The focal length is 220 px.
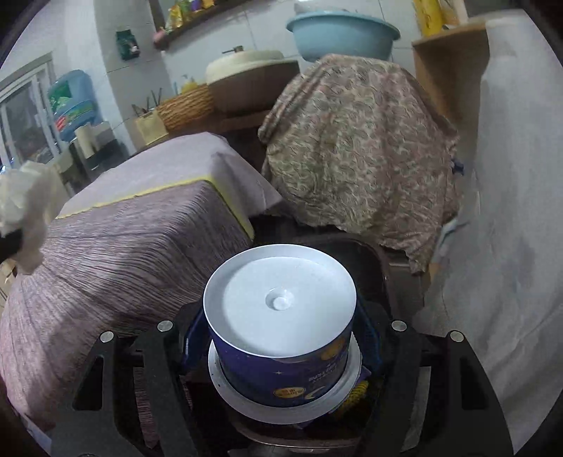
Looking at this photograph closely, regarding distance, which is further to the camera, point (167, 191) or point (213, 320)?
point (167, 191)

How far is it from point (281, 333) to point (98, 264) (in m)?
0.197

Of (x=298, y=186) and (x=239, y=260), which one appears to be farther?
(x=298, y=186)

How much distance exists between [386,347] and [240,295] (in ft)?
0.214

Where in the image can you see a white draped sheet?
(510, 211)

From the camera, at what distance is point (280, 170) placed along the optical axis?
61.2cm

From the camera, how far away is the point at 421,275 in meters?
0.684

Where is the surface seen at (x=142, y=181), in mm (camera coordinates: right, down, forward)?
(-234, -77, 304)

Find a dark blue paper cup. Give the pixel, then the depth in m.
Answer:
(282, 359), 0.066 m

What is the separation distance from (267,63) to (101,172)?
0.939 m

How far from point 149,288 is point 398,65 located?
616 millimetres

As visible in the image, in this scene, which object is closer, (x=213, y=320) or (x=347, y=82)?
(x=213, y=320)

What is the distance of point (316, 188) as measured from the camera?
61.4 cm

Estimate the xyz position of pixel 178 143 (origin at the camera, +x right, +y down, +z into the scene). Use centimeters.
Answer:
(-24.1, -19.6, 44.0)

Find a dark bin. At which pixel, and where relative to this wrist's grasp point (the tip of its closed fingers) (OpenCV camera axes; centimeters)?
(373, 260), offset (13.4, 1.3, 16.7)

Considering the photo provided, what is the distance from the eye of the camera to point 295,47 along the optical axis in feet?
2.308

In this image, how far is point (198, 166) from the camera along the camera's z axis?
0.844 ft

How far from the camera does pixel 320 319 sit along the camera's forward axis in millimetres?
79

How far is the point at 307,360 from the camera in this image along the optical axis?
68 millimetres

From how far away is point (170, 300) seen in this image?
13.7 cm
